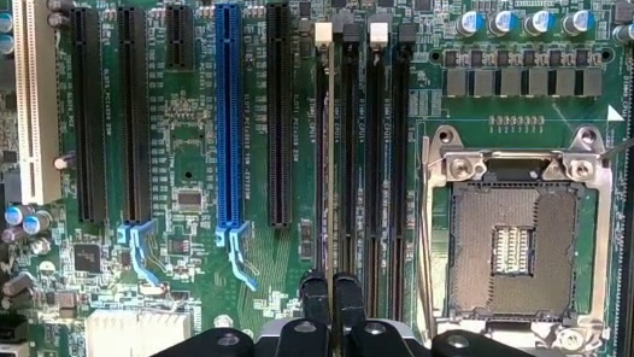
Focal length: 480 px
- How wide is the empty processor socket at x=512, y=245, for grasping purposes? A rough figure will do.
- 5 cm
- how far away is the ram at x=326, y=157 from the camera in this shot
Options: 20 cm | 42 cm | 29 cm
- 20 cm
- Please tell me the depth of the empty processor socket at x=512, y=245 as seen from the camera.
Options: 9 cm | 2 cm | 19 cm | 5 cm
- 19 cm
